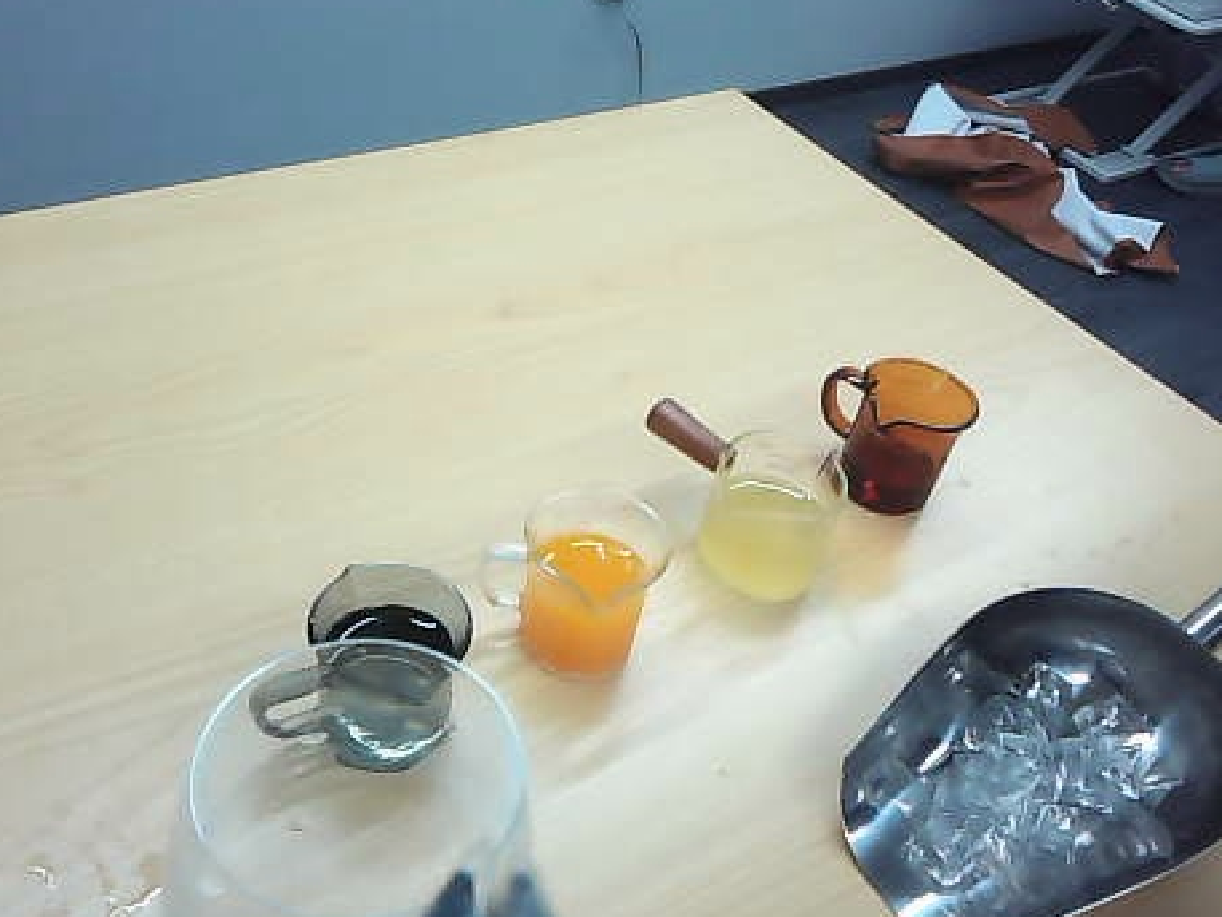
**Tell me if the ice cubes would slide into a 7cm opening without touching the sides. Answer in JSON.**
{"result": false}

**Report the point-to-point distance between the goblet @ (348, 864) and the ice cubes @ (1025, 768). (in cm) Answer in JSON.**
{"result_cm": 25.8}

